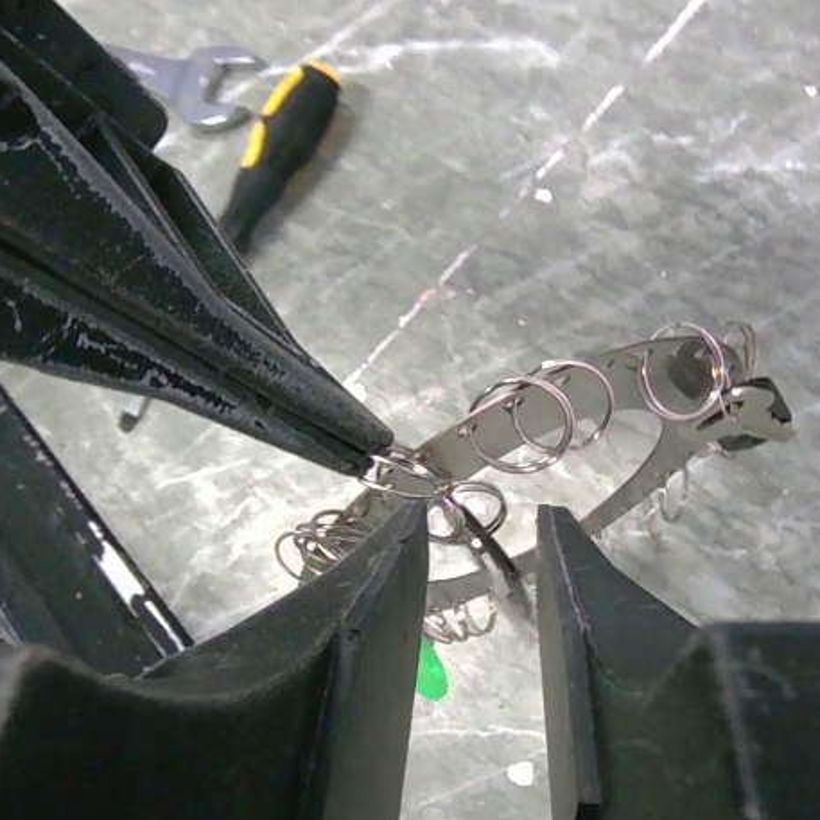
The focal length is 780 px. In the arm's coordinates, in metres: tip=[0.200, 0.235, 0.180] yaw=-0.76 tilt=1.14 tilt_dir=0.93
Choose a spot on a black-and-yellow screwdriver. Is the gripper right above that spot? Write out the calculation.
Black-and-yellow screwdriver: pixel (289, 124)
Going straight down, the gripper lands at: (615, 578)
Offset right in the image ≈ -0.141 m
Offset up in the image ≈ 0.211 m
Image right, in the arm's axes = (cos(yaw), sin(yaw)) = (cos(-0.76), sin(-0.76)) = (0.725, -0.689)
Image up, in the arm's axes = (-sin(yaw), cos(yaw)) = (0.689, 0.725)
Move = offset right × image right + offset up × image up = -0.141 × (0.725, -0.689) + 0.211 × (0.689, 0.725) = (0.043, 0.250) m
Target = tip + move = (0.200, 0.235) + (0.043, 0.250) = (0.243, 0.485) m
Distance to move = √(0.043² + 0.250²) = 0.254 m
Lined up (within 0.02 m)? 0.254 ≥ 0.02, so no
